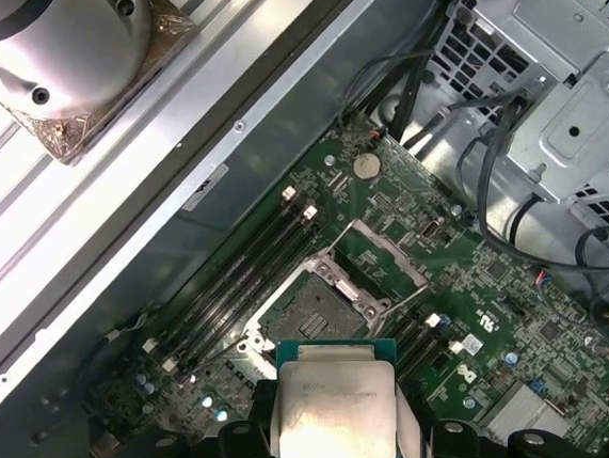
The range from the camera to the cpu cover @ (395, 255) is 310 millimeters.
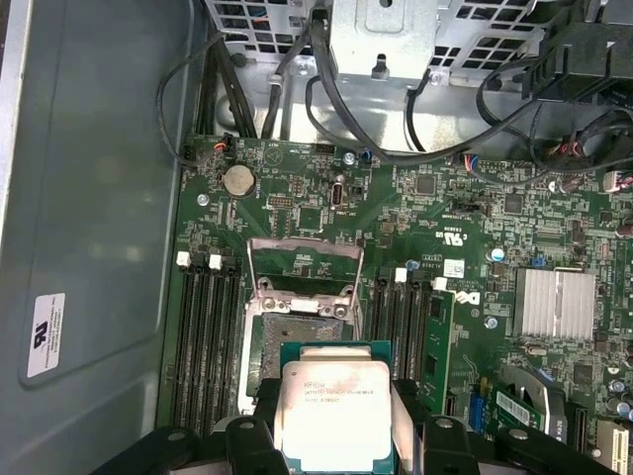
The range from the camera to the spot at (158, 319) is 251 millimeters.
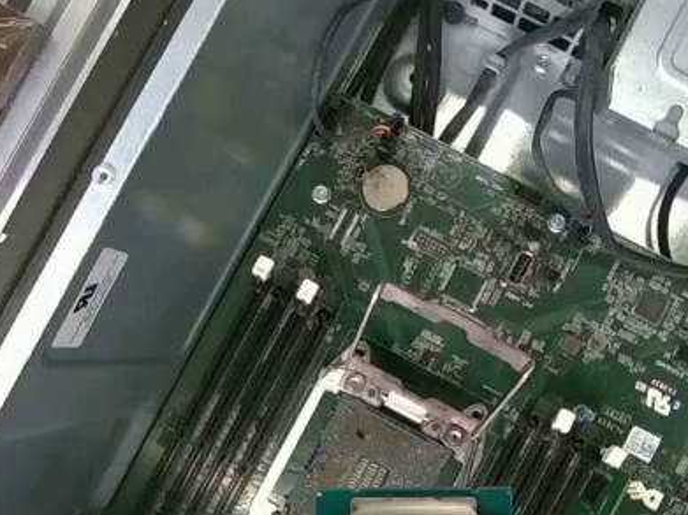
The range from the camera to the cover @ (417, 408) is 282 millimeters.
